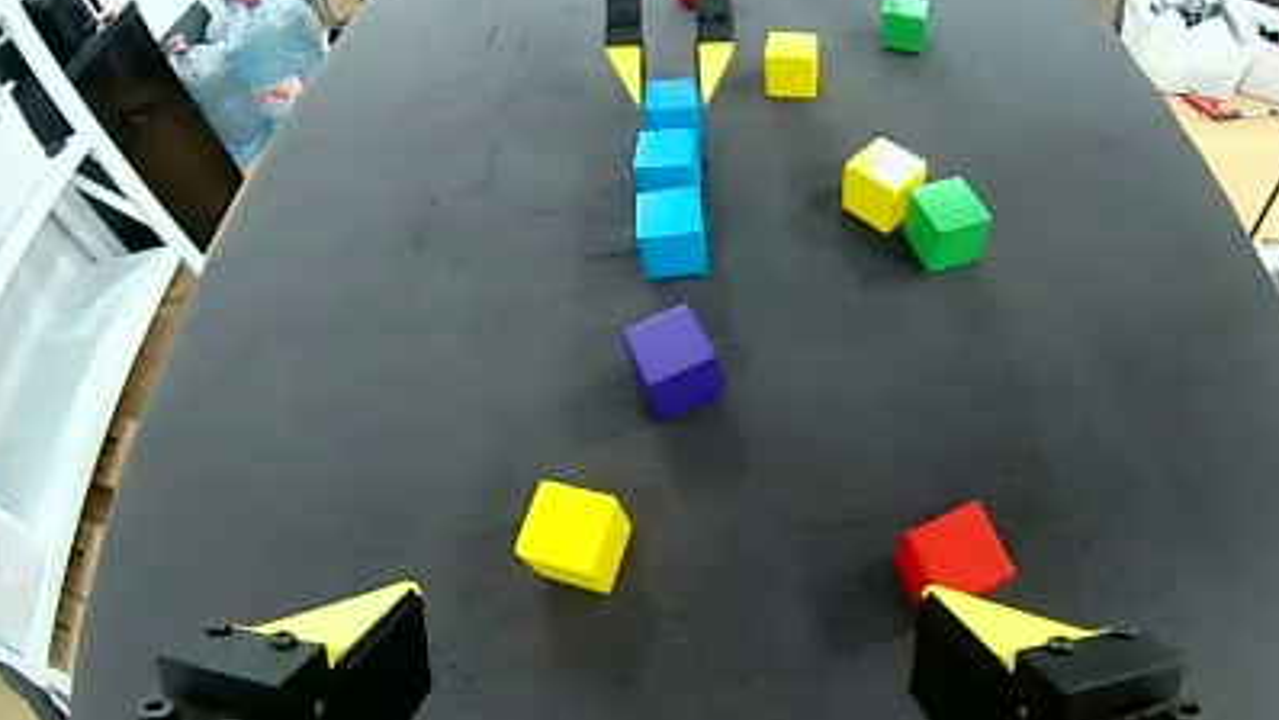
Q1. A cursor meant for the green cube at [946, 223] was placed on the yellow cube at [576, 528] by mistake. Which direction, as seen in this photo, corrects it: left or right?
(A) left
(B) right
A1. (B)

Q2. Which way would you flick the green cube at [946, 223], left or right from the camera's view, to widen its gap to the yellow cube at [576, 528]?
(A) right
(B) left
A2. (A)

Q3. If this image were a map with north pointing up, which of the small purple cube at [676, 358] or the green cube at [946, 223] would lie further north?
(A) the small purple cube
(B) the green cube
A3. (B)

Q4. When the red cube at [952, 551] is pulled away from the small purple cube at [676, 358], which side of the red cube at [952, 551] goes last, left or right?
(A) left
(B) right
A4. (A)

